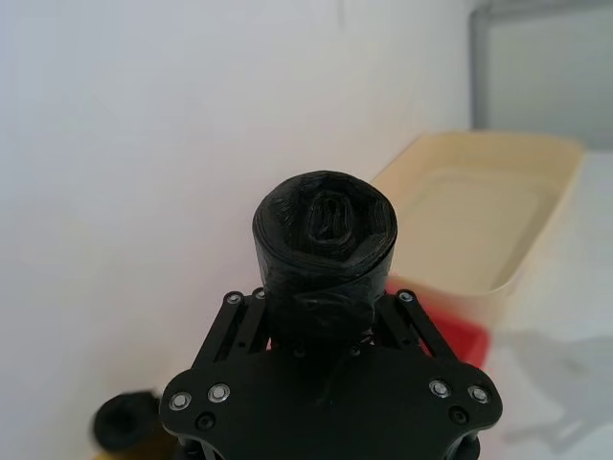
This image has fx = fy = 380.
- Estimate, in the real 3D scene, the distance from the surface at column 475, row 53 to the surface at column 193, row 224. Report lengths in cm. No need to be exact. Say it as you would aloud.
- Sixty-six centimetres
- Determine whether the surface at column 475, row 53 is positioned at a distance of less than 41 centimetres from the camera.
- No
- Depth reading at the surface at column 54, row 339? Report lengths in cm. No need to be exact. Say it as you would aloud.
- Twenty-nine centimetres
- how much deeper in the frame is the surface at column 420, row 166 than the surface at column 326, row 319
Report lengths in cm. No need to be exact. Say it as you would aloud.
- Sixty centimetres
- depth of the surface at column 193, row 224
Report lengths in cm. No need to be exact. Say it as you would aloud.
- Thirty-seven centimetres
